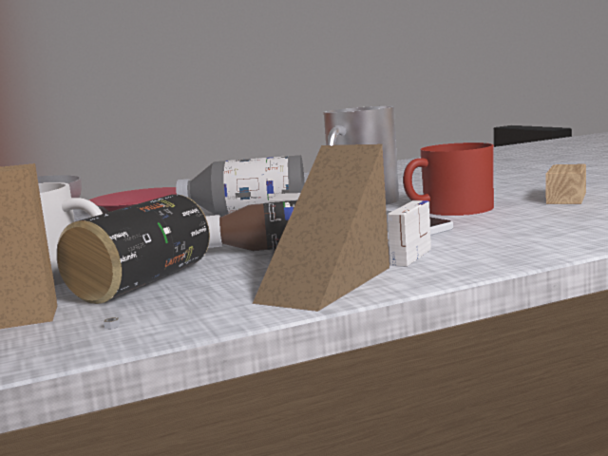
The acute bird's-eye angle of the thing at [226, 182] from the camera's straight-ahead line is 86 deg.
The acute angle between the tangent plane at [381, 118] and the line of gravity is 0 deg.
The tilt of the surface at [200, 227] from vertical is 10 deg.
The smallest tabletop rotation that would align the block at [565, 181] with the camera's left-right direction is 65 deg.
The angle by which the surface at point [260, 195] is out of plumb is 11 deg.
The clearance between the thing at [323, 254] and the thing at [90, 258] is 0.09m.
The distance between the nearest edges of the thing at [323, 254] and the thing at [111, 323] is 0.09m.
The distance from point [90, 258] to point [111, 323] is 0.07m.
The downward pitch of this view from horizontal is 12 deg.
